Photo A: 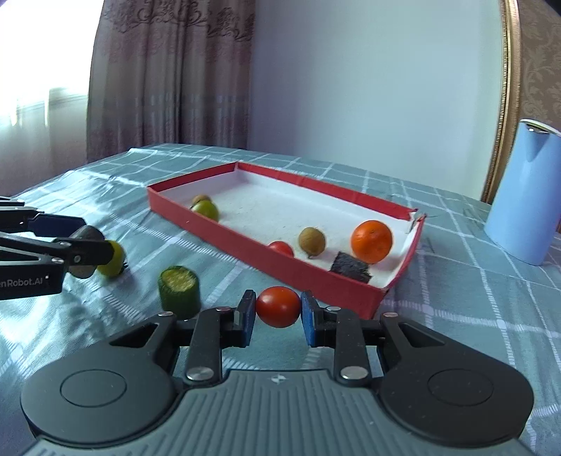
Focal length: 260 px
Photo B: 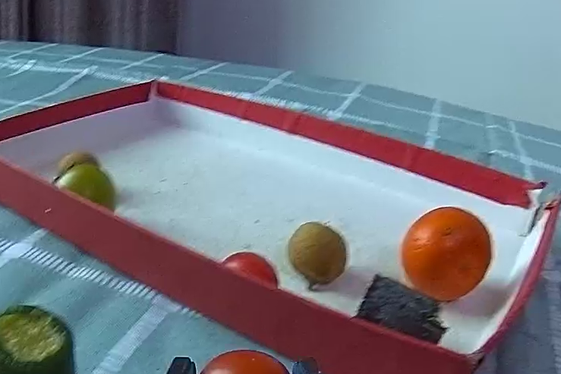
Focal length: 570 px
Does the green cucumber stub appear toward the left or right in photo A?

Left

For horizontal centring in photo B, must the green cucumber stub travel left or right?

Right

